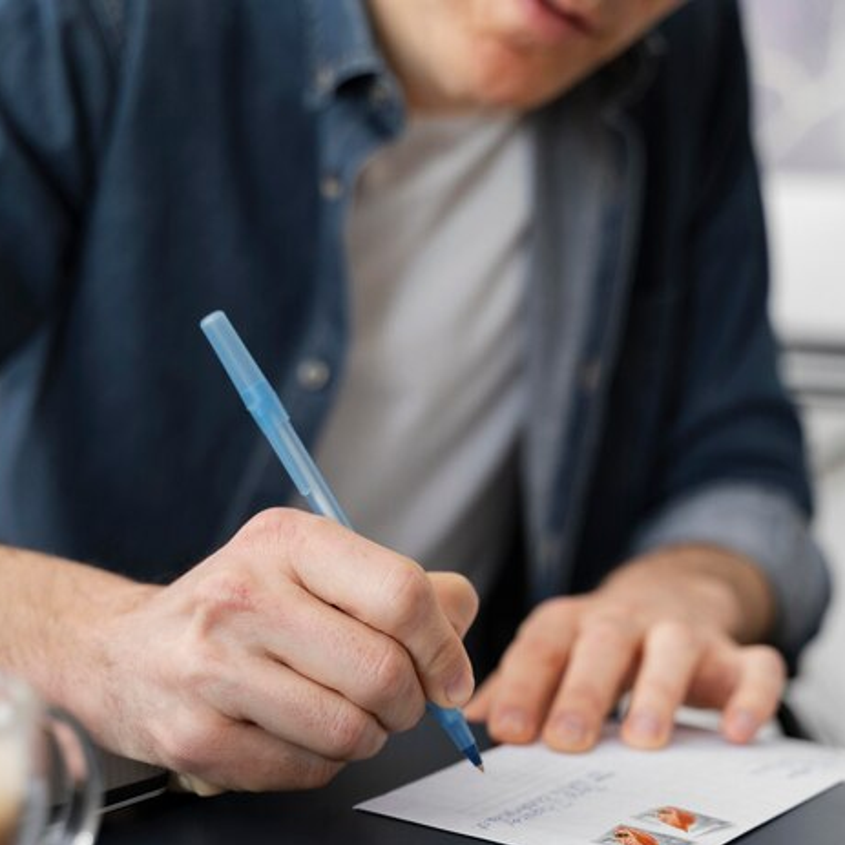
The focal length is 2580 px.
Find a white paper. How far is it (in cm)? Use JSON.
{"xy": [626, 796], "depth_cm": 73.9}
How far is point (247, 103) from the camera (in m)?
1.063
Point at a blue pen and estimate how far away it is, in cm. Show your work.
Position in the image: (303, 471)
Opposite edges: (212, 314), (479, 767)
Size in the image = √((479 - 212)² + (767 - 314)²) = 526 px
Actual size ≈ 14.7 cm
Distance = focal length × actual size / size in the image = 2580 × 14.7 / 526 = 72.1 cm
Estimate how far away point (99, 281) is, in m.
1.051
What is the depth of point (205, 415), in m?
1.077
